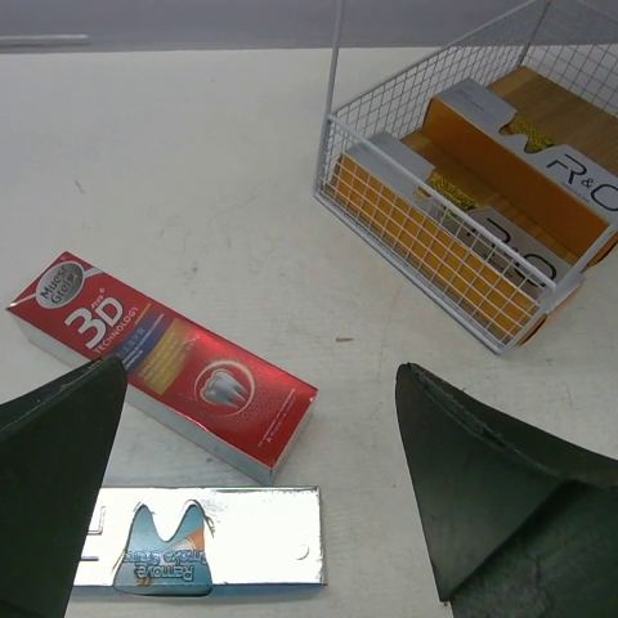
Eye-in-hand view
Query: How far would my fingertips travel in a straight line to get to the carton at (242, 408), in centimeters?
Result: 14 centimeters in a straight line.
